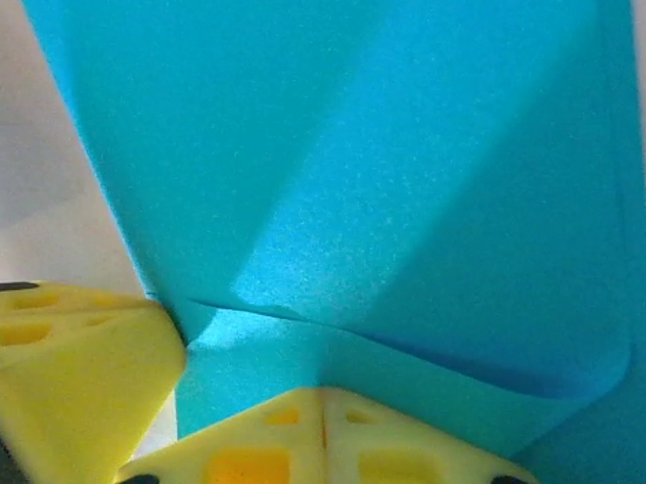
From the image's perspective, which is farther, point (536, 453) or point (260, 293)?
point (260, 293)

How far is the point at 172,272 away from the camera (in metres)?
0.109

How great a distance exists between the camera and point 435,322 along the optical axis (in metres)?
0.070

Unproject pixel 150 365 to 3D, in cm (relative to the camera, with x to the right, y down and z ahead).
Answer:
(-3.5, 2.5, 10.9)

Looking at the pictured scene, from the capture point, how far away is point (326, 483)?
0.064 meters

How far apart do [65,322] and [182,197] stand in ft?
0.116

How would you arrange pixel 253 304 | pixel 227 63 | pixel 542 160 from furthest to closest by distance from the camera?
pixel 253 304 → pixel 227 63 → pixel 542 160

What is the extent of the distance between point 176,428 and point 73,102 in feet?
0.274

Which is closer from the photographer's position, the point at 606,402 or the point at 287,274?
the point at 606,402

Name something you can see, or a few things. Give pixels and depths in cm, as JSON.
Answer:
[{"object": "paper", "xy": [363, 113], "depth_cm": 6.4}]

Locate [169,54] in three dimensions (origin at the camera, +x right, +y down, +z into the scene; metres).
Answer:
(-0.024, -0.029, 0.082)

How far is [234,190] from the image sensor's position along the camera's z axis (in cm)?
8.5

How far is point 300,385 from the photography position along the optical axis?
3.76 inches

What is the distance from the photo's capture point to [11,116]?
12.8cm

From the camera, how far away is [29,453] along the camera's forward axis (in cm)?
8.7

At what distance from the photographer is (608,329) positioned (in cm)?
5.5

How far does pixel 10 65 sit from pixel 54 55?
22mm
